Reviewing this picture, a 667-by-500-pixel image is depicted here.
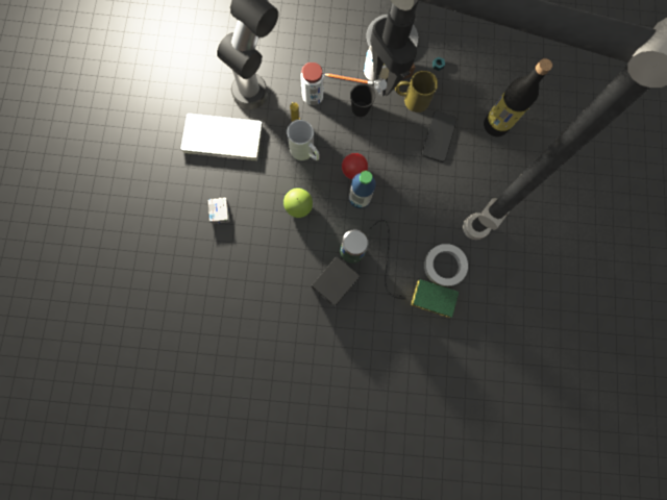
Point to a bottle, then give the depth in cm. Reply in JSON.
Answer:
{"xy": [516, 100], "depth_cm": 116.1}

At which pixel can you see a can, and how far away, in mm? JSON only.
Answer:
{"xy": [354, 246], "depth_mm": 1147}

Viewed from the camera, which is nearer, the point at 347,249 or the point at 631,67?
the point at 631,67

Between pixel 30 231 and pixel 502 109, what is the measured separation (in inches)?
51.44

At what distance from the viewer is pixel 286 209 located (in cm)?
124.1

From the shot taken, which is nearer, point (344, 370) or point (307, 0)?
point (344, 370)

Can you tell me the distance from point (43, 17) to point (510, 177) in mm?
1452

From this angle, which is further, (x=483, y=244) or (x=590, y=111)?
(x=483, y=244)

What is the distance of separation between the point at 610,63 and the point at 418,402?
116.1 cm

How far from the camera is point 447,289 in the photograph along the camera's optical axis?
122.8 centimetres

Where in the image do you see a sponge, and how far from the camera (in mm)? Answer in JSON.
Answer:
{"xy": [435, 298], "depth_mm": 1222}

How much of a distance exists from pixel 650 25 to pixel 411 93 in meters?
0.822

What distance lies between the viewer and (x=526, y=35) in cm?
141.3

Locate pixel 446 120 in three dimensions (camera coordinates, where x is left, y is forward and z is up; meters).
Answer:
(-0.328, 1.343, 0.376)

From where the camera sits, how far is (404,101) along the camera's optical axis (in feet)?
4.451

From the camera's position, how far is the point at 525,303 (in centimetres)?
125.5

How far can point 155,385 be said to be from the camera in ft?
3.895

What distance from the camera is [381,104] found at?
4.447ft

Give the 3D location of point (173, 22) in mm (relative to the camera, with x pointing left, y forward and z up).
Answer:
(479, 1387, 681)

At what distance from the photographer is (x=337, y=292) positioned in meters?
1.184

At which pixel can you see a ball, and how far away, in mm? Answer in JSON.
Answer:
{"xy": [353, 165], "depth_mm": 1242}
